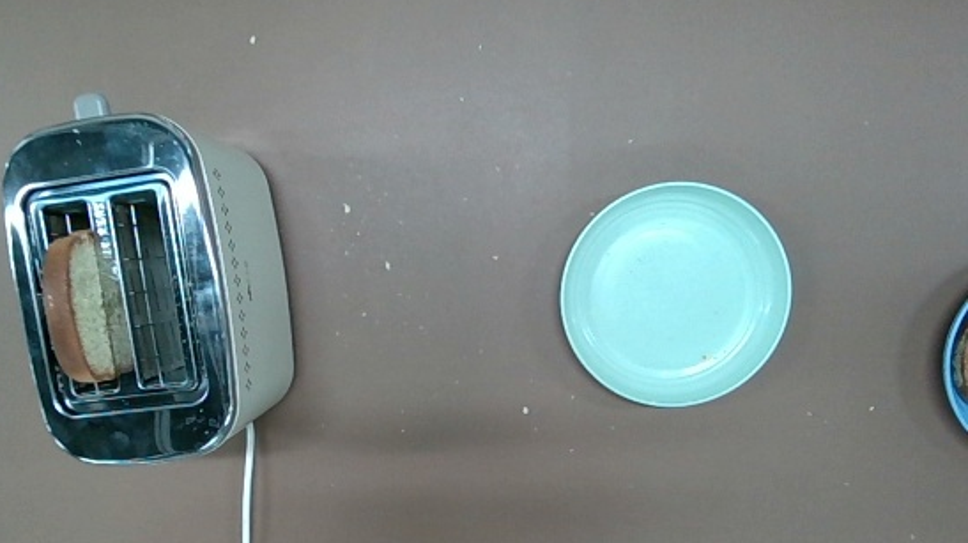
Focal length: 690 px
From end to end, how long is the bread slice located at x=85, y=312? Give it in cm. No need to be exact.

10 cm

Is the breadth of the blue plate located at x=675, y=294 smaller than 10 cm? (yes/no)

No

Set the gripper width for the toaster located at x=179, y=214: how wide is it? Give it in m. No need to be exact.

0.21 m

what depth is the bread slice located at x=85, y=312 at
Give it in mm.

452 mm

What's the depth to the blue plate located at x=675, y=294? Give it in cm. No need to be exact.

61 cm

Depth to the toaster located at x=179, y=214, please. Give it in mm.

470 mm

